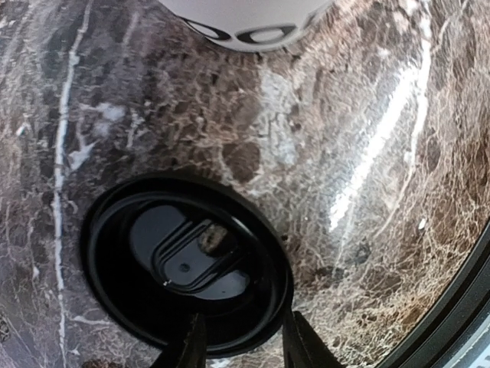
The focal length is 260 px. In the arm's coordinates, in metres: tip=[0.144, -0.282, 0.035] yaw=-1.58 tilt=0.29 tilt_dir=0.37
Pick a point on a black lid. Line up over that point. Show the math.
Black lid: pixel (174, 247)
Going straight down, the gripper lands at: (249, 295)
Offset right in the picture ≈ -0.033 m
Offset up in the picture ≈ 0.024 m
Picture right, in the arm's axes = (cos(yaw), sin(yaw)) = (cos(-1.58), sin(-1.58)) = (-0.009, -1.000)
Picture up, in the arm's axes = (-sin(yaw), cos(yaw)) = (1.000, -0.009)
Move = offset right · picture right + offset up · picture up = -0.033 · (-0.009, -1.000) + 0.024 · (1.000, -0.009) = (0.024, 0.033) m
Target = tip + move = (0.144, -0.282) + (0.024, 0.033) = (0.168, -0.249) m
Length of the move = √(0.024² + 0.033²) = 0.041 m
Lined up to begin with (within 0.02 m)? 0.041 ≥ 0.02, so no
